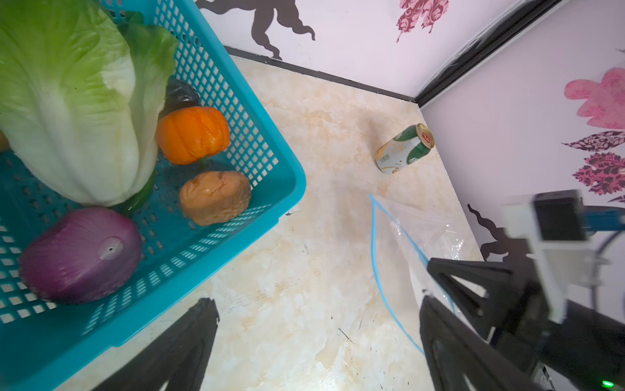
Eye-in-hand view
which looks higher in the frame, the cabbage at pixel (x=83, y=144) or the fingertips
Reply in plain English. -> In the frame, the cabbage at pixel (x=83, y=144) appears higher than the fingertips.
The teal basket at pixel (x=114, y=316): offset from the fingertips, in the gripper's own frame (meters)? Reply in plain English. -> Using the gripper's own axes, the move from the fingertips to the teal basket at pixel (x=114, y=316) is 0.132 m left, 0.048 m down and 0.033 m forward.
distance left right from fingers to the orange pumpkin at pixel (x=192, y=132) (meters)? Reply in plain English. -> The off-center distance of the orange pumpkin at pixel (x=192, y=132) from the gripper centerline is 0.132 m left.
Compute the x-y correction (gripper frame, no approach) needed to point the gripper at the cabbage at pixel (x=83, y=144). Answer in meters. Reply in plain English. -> To line the gripper up with the cabbage at pixel (x=83, y=144) in its own frame, it should move 0.192 m left and 0.035 m up.
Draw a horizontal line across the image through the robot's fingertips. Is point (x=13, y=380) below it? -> Yes.
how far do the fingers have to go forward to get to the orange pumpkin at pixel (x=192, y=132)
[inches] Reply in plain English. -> In the pointing direction, the distance still to close between the jaws and the orange pumpkin at pixel (x=192, y=132) is 7.0 in.
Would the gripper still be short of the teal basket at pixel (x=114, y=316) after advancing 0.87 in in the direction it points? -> yes
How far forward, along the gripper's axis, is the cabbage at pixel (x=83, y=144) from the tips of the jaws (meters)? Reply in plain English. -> To be level with the cabbage at pixel (x=83, y=144), the gripper must still advance 0.118 m.
